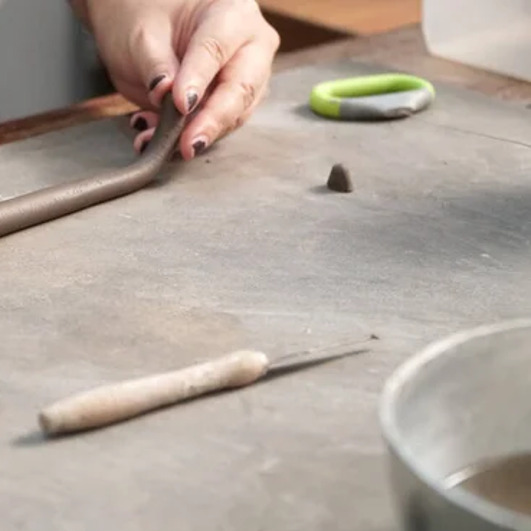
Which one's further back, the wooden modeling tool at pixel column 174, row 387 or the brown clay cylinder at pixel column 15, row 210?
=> My answer is the brown clay cylinder.
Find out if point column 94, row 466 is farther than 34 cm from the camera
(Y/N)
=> Y.
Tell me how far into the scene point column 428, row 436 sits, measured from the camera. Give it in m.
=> Its depth is about 0.738 m.
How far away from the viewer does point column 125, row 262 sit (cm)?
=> Roughly 97.4 cm.
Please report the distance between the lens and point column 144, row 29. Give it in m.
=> Close to 1.161 m.
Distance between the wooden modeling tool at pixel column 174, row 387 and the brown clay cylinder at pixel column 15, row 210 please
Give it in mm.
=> I'd say 197 mm.
